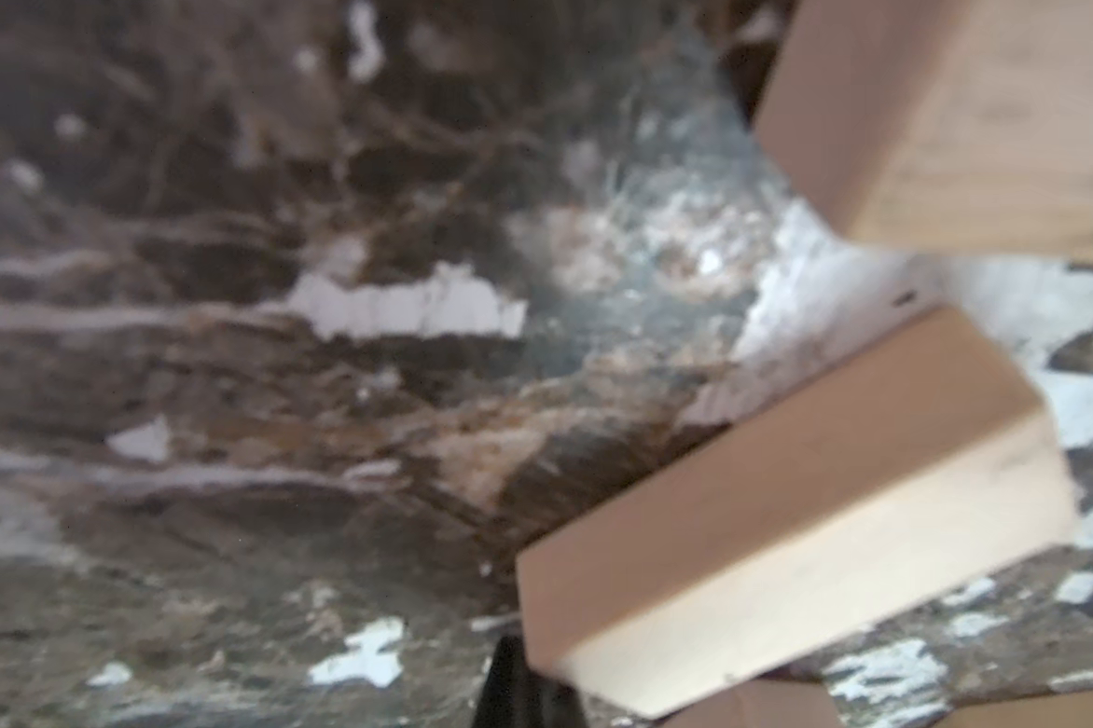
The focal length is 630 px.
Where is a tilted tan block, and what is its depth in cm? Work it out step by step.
Pixel: (792, 514)
Endpoints: (523, 632), (1049, 405)
Size in the image = √((1049 − 523)² + (632 − 405)²) = 573 px
Physical size ≈ 6.0 cm
Distance = focal length × physical size ÷ size in the image = 630 × 6.0 ÷ 573 = 6.6 cm
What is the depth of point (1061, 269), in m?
0.064
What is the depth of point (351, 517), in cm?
7.5
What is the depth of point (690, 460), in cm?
7.4
